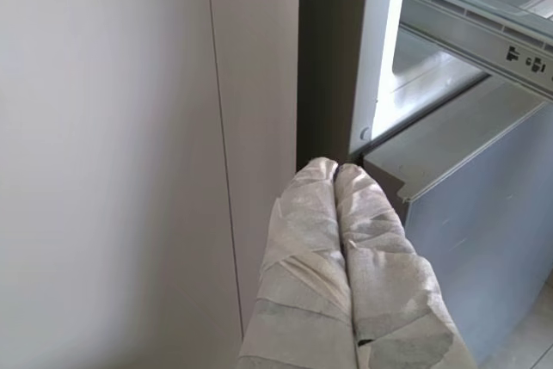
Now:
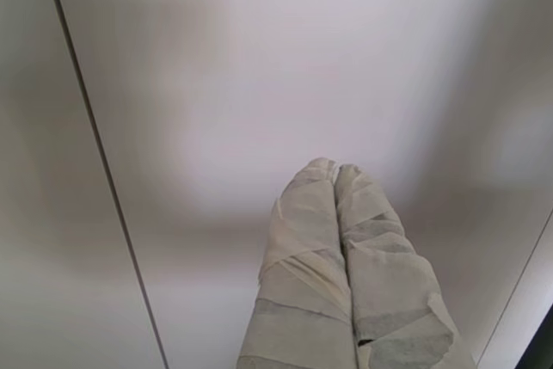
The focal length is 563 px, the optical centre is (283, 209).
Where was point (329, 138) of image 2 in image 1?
hidden
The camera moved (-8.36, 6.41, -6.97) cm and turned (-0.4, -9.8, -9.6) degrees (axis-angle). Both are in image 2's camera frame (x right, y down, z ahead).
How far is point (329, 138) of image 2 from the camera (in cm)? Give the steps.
In image 1: hidden, so can't triangulate
Estimated depth ~ 49.8 cm
